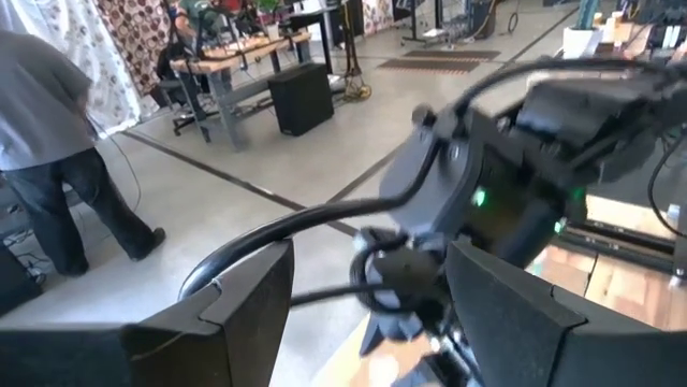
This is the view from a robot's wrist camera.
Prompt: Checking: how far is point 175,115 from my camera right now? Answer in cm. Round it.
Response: 427 cm.

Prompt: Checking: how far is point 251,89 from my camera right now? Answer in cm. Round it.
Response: 349 cm.

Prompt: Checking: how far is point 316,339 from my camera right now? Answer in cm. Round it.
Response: 152 cm.

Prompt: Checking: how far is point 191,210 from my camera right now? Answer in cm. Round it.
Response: 261 cm.

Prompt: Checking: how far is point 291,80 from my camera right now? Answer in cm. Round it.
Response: 323 cm.

